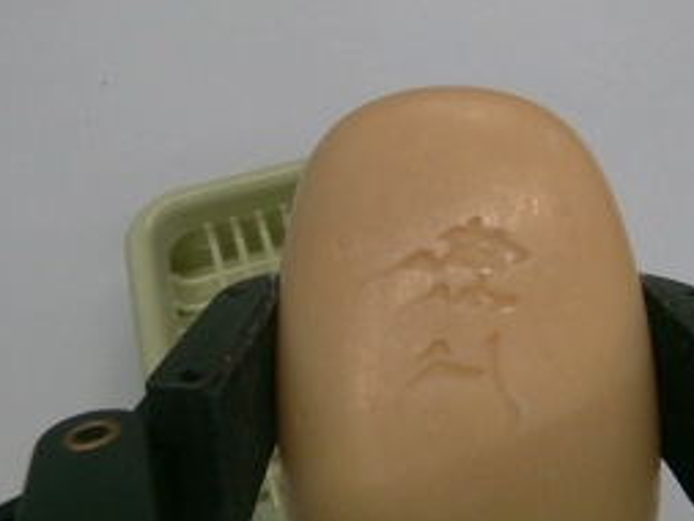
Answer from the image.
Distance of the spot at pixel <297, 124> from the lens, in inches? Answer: approximately 10.1 in
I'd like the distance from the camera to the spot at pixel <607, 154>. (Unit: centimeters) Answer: approximately 24.4 cm
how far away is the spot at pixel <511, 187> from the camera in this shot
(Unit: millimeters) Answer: approximately 81 mm
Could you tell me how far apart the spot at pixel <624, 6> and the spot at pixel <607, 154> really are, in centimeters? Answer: approximately 10.2 cm
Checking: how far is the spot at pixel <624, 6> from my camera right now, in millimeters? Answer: approximately 293 mm
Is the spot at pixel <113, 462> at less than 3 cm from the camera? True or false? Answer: false
